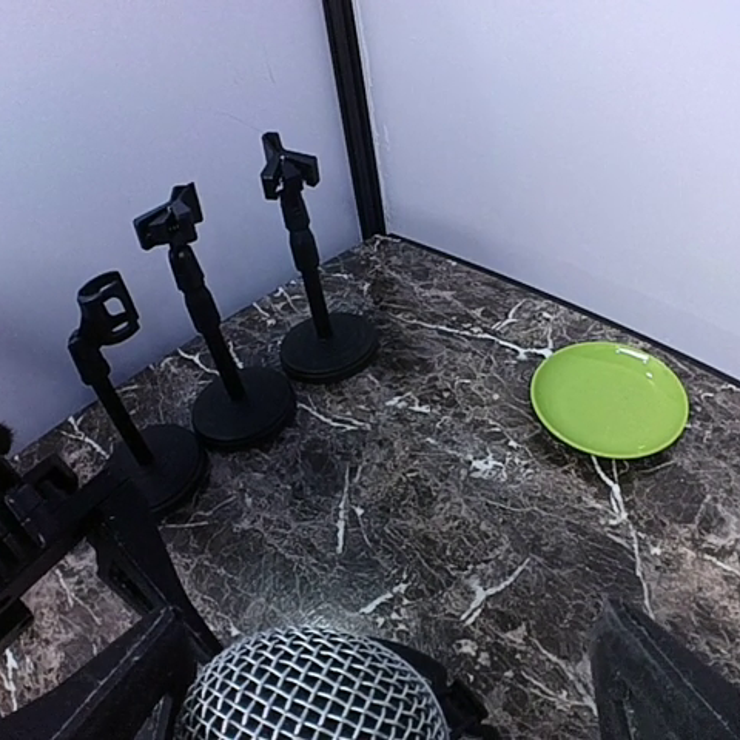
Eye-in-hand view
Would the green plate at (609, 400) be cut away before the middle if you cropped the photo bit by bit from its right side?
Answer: yes
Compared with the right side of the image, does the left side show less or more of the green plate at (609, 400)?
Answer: less
